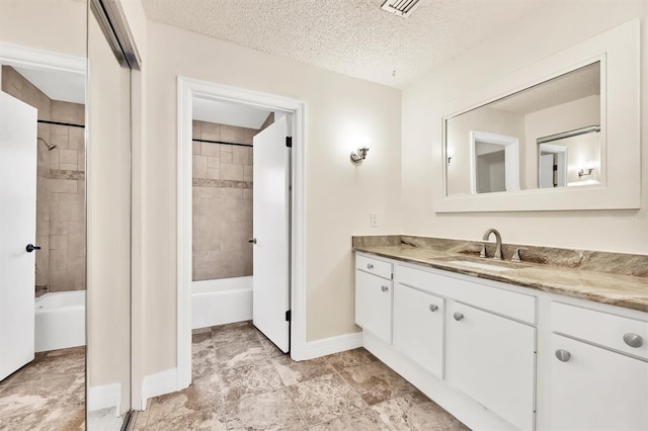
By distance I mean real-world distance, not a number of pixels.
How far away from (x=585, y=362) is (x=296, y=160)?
6.47 feet

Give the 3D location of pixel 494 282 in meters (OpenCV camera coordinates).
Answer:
(0.79, 0.31, 1.39)

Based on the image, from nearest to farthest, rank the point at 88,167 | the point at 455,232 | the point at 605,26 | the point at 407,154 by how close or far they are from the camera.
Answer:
the point at 88,167 < the point at 605,26 < the point at 455,232 < the point at 407,154

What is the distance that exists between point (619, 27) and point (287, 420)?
8.52 ft

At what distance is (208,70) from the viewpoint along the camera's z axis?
2059 mm

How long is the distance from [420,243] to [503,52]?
4.84 ft

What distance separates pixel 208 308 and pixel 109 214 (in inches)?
73.0

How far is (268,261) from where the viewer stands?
8.87 feet

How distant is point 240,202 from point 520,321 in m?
3.35

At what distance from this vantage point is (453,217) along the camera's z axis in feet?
7.64

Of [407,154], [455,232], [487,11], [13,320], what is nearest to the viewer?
[13,320]

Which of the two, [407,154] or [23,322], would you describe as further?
[407,154]

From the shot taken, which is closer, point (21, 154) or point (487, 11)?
point (21, 154)

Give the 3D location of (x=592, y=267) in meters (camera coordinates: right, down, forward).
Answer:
(1.35, 0.26, 1.51)

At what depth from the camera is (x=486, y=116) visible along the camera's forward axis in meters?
2.09

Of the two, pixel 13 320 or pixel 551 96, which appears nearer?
pixel 13 320

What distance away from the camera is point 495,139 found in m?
2.04

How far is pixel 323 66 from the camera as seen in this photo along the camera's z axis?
7.90 ft

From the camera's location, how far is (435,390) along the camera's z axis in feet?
6.03

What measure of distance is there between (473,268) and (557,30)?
141cm

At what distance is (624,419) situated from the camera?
100 cm

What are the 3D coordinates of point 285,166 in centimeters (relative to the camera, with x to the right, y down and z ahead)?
(-31, -40, 243)

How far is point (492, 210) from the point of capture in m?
2.02
